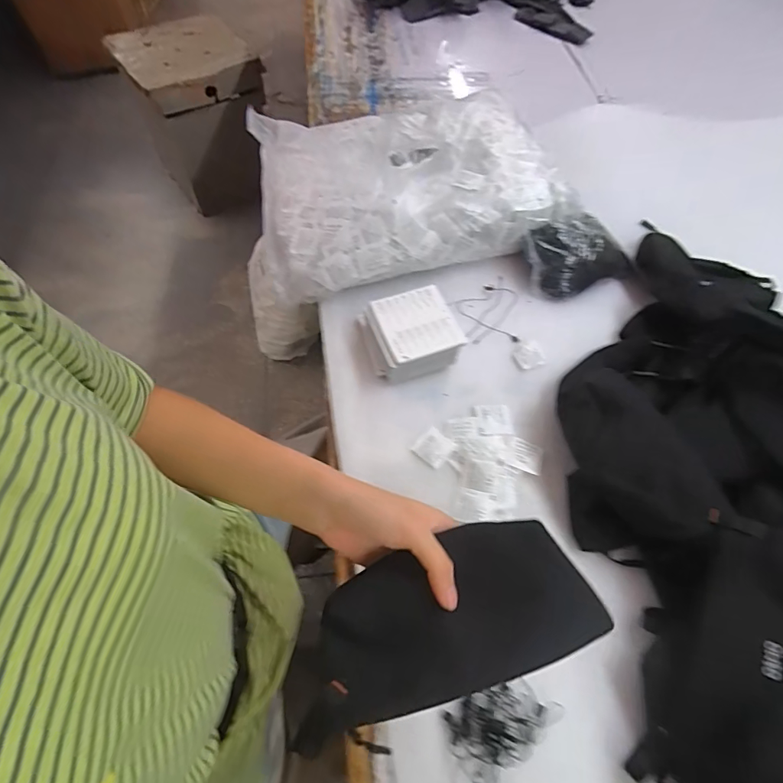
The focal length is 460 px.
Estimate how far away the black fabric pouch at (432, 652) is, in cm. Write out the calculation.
Edge pixels: (291, 744), (612, 622)
Real span: about 23.0 cm
Span in pixels = sqrt((612 - 291)^2 + (744 - 622)^2) = 343 px
Distance = focal length * real span / span in pixels = 460 * 23.0 / 343 = 30.8 cm
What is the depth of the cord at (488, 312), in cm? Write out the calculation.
Edge pixels: (451, 304), (519, 340)
Real span: about 10.8 cm
Span in pixels = sqrt((519 - 451)^2 + (340 - 304)^2) = 77 px
Distance = focal length * real span / span in pixels = 460 * 10.8 / 77 = 64.5 cm
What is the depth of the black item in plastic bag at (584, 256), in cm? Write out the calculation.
Edge pixels: (531, 279), (620, 247)
Real span: about 13.7 cm
Span in pixels = sqrt((620 - 531)^2 + (279 - 247)^2) = 95 px
Distance = focal length * real span / span in pixels = 460 * 13.7 / 95 = 66.3 cm
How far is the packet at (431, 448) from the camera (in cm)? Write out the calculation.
Edge pixels: (419, 437), (450, 460)
Real span: about 4.5 cm
Span in pixels = sqrt((450 - 419)^2 + (460 - 437)^2) = 39 px
Distance = focal length * real span / span in pixels = 460 * 4.5 / 39 = 53.1 cm
